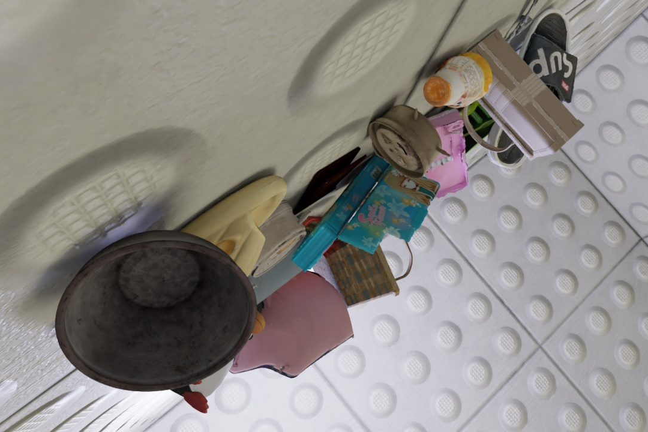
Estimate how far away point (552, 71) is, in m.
0.873
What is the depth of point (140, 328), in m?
0.417
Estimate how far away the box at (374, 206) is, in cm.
80.6
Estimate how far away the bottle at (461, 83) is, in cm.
68.2
